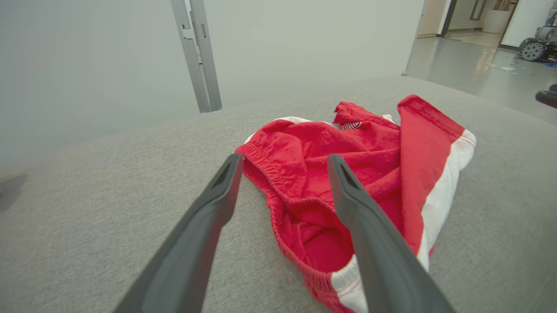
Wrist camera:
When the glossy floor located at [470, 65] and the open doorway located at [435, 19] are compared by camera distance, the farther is the open doorway.
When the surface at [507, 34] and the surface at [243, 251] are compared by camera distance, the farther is the surface at [507, 34].
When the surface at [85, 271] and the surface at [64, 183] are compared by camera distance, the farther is the surface at [64, 183].
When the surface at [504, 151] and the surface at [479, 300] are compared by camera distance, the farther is the surface at [504, 151].
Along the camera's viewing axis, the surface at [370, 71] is 95.4 cm out.
